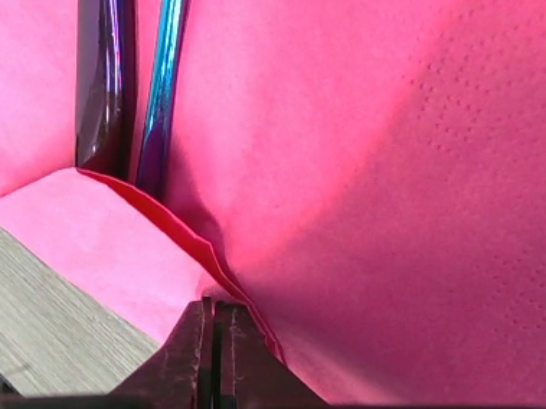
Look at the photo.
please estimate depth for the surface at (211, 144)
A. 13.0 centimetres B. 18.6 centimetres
A
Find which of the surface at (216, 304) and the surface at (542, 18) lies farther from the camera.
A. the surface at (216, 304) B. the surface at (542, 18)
A
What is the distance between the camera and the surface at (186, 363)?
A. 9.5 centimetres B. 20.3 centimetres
A
